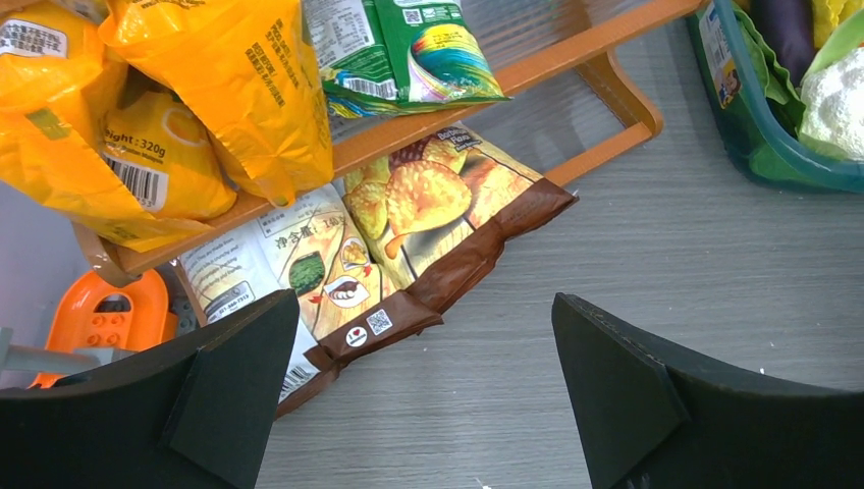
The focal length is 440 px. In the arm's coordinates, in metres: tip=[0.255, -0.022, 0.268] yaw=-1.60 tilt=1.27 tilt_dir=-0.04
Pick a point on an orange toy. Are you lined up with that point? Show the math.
Orange toy: pixel (103, 317)
Going straight down, the gripper lands at: (416, 379)
Offset right in the picture ≈ -0.266 m
Offset up in the picture ≈ 0.046 m
Picture right, in the arm's axes = (cos(yaw), sin(yaw)) = (cos(-1.60), sin(-1.60)) = (-0.029, -1.000)
Picture up, in the arm's axes = (-sin(yaw), cos(yaw)) = (1.000, -0.029)
Move = offset right × picture right + offset up × picture up = -0.266 × (-0.029, -1.000) + 0.046 × (1.000, -0.029) = (0.054, 0.265) m
Goal = tip + move = (0.255, -0.022) + (0.054, 0.265) = (0.309, 0.243) m
Distance to move = √(0.054² + 0.265²) = 0.270 m
Lined up (within 0.02 m)? 0.270 ≥ 0.02, so no
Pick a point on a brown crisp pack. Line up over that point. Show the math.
Brown crisp pack: pixel (408, 234)
Going straight down, the gripper lands at: (416, 379)
Offset right in the picture ≈ -0.009 m
Offset up in the picture ≈ 0.107 m
Picture right, in the arm's axes = (cos(yaw), sin(yaw)) = (cos(-1.60), sin(-1.60)) = (-0.029, -1.000)
Picture up, in the arm's axes = (-sin(yaw), cos(yaw)) = (1.000, -0.029)
Move = offset right × picture right + offset up × picture up = -0.009 × (-0.029, -1.000) + 0.107 × (1.000, -0.029) = (0.107, 0.006) m
Goal = tip + move = (0.255, -0.022) + (0.107, 0.006) = (0.362, -0.016) m
Distance to move = √(0.107² + 0.006²) = 0.107 m
Already lined up (within 0.02 m)? 0.107 ≥ 0.02, so no
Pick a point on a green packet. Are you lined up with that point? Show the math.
Green packet: pixel (408, 52)
Going straight down, the gripper lands at: (416, 379)
Offset right in the picture ≈ -0.010 m
Offset up in the picture ≈ 0.189 m
Picture right, in the arm's axes = (cos(yaw), sin(yaw)) = (cos(-1.60), sin(-1.60)) = (-0.029, -1.000)
Picture up, in the arm's axes = (-sin(yaw), cos(yaw)) = (1.000, -0.029)
Move = offset right × picture right + offset up × picture up = -0.010 × (-0.029, -1.000) + 0.189 × (1.000, -0.029) = (0.189, 0.005) m
Goal = tip + move = (0.255, -0.022) + (0.189, 0.005) = (0.444, -0.017) m
Distance to move = √(0.189² + 0.005²) = 0.189 m
Lined up (within 0.02 m)? 0.189 ≥ 0.02, so no
